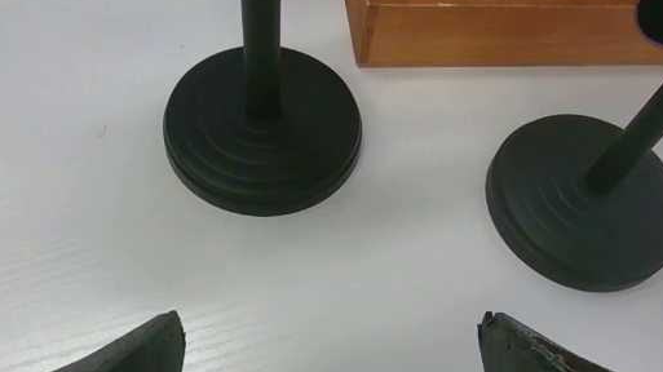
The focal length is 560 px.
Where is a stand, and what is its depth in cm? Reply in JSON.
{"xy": [261, 114], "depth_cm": 30.6}
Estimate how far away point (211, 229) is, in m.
0.29
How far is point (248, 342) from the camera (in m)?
0.27
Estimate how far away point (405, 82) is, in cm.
35.4
